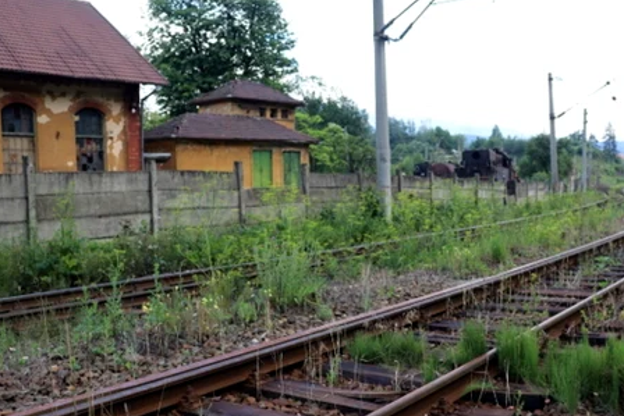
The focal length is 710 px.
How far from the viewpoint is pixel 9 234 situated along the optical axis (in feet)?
40.9

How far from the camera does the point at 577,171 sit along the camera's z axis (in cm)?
7663

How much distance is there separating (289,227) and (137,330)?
20.2ft

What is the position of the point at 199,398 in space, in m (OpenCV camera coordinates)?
(-0.83, 1.42, 5.33)

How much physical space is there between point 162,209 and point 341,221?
3984mm

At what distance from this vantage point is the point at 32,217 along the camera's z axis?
12632mm

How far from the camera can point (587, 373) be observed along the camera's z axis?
210 inches

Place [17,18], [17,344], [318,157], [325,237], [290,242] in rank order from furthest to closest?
[318,157], [17,18], [325,237], [290,242], [17,344]

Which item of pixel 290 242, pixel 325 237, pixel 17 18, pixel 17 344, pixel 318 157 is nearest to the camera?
pixel 17 344

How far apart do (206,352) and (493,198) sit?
67.1 feet

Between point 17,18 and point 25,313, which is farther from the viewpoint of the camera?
point 17,18

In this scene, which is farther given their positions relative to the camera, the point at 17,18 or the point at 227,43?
the point at 227,43

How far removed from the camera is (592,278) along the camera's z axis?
34.7ft

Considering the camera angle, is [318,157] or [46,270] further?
[318,157]

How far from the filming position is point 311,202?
1702 centimetres

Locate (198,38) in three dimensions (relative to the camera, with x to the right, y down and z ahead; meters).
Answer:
(-9.09, -13.71, 59.03)

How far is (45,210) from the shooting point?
511 inches

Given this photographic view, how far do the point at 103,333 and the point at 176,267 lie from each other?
4.96 metres

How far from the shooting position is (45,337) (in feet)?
25.0

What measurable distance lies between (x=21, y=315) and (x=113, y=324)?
1.53 meters

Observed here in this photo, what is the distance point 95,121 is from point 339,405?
71.9ft

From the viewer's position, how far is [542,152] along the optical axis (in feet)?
233

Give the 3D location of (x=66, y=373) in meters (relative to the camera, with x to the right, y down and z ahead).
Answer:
(-2.08, 1.42, 6.21)
